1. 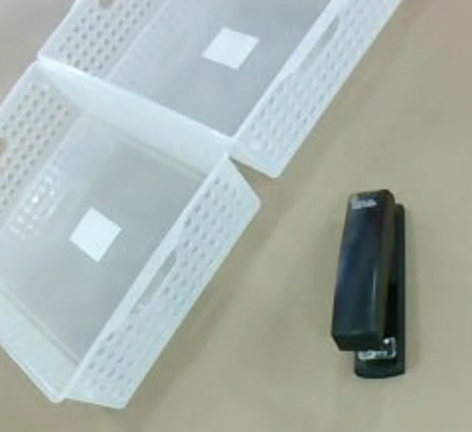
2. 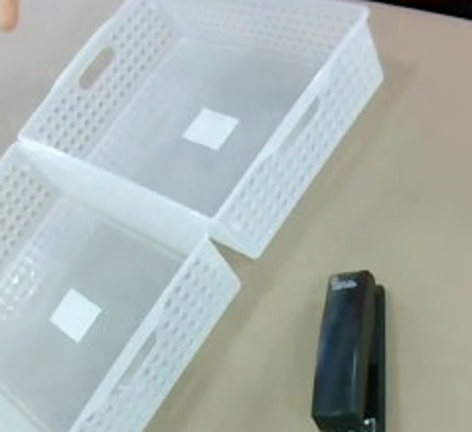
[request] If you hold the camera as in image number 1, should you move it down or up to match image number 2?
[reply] Up
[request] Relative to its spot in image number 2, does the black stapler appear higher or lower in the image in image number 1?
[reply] Higher
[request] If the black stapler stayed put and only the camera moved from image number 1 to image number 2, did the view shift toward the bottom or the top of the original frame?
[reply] The top
